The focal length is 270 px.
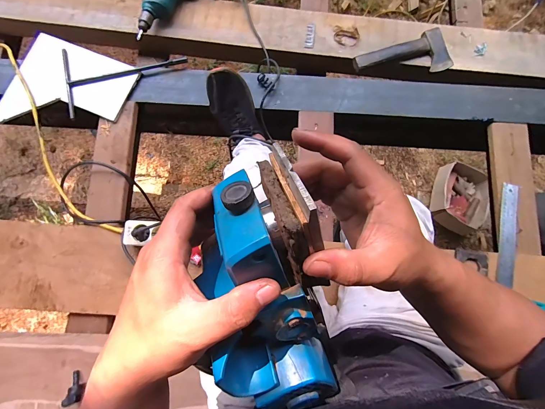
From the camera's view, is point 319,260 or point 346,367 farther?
point 346,367

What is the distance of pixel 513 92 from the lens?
68.1cm

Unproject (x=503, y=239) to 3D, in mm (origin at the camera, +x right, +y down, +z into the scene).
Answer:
(558, 84, 637)

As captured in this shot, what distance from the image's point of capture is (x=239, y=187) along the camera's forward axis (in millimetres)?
171

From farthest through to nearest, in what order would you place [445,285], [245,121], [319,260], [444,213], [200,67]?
[200,67], [444,213], [245,121], [445,285], [319,260]

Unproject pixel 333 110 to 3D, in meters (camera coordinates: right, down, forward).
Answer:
(0.159, -0.245, 0.695)

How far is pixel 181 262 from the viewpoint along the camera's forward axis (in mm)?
181

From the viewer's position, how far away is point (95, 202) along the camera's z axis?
2.202ft

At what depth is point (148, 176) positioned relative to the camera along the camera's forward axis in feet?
5.440

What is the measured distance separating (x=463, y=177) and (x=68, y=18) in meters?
1.962

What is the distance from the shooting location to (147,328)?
16.7 centimetres

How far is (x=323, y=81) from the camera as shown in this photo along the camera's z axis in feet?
2.315

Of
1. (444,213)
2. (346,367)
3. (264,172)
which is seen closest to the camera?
(264,172)

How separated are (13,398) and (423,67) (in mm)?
1223

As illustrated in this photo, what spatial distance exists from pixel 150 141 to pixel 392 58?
1.453m

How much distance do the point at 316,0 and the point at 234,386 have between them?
3.582ft

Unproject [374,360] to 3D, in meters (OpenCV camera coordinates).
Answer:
(0.110, 0.167, 0.286)

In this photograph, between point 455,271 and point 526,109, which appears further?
point 526,109

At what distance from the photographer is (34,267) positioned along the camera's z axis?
62.8cm

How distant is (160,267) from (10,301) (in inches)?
27.50

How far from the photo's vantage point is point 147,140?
66.98 inches

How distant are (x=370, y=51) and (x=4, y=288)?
1.101m

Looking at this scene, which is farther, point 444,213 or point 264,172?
point 444,213
